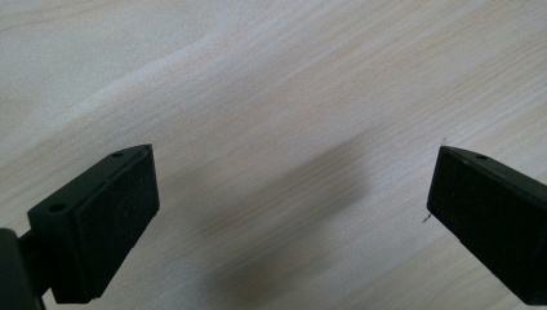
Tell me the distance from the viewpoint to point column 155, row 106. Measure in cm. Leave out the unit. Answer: 11.5
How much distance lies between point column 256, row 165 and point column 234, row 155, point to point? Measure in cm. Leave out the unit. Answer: 1.0
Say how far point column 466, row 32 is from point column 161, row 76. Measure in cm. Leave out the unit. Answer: 13.8
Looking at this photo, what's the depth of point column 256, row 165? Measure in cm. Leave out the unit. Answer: 11.9
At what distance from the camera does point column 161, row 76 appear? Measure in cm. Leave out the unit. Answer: 11.5
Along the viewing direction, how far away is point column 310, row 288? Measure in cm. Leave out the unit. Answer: 12.3
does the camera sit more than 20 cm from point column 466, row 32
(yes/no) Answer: no
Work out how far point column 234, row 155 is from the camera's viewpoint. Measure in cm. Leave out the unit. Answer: 11.8
